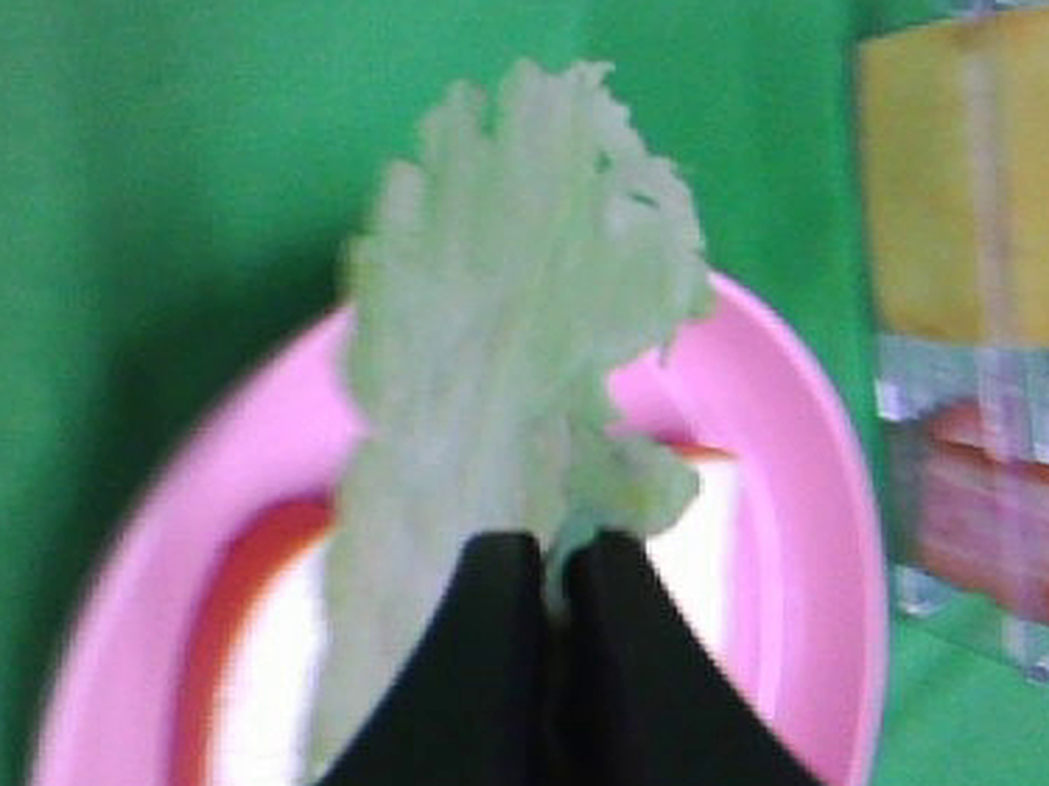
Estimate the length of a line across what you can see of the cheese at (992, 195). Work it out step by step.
Physical span ~ 8.1 cm
Edges: (985, 17), (999, 338)
Apparent span = sqrt((999 - 985)**2 + (338 - 17)**2) = 321 px
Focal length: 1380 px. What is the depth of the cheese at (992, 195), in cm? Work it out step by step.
Depth = focal length * physical span / apparent span = 1380 * 8.1 / 321 = 34.8 cm
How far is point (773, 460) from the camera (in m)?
0.343
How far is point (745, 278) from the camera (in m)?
0.363
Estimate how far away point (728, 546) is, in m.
0.344
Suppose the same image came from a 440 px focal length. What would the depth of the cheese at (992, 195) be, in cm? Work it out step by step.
Depth = focal length * physical span / apparent span = 440 * 8.1 / 321 = 11.1 cm
